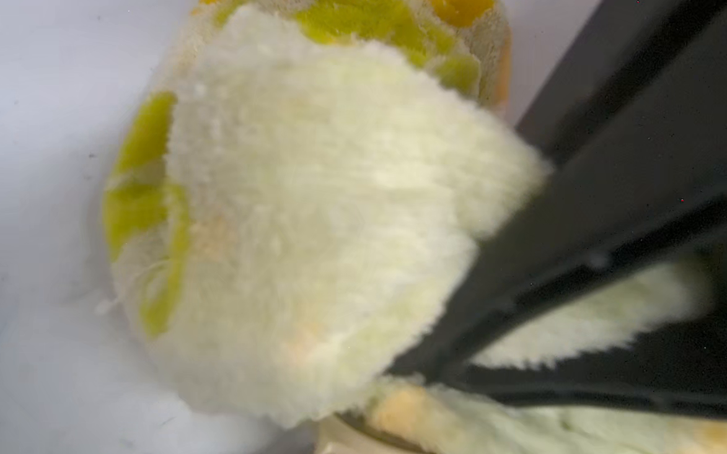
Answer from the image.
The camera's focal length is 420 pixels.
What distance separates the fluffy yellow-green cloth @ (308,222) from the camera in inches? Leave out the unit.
2.3
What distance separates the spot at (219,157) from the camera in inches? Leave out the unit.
2.4
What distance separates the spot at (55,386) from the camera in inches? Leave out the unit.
3.7
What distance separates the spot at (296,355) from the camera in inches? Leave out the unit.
2.3
